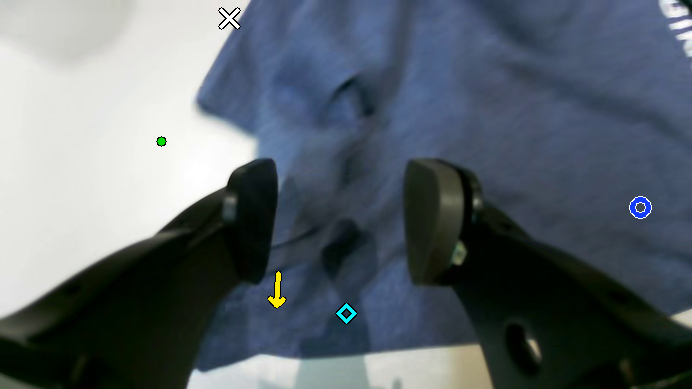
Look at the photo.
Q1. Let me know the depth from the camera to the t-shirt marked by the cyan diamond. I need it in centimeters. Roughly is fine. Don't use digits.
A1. Seventeen centimetres.

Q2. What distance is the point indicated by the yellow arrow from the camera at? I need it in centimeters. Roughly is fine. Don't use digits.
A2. Seventeen centimetres.

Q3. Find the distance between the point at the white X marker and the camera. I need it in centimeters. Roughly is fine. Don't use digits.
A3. Nineteen centimetres.

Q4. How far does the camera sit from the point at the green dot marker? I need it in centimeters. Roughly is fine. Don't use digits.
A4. Eighteen centimetres.

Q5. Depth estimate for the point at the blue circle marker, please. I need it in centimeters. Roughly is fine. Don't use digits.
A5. Eighteen centimetres.

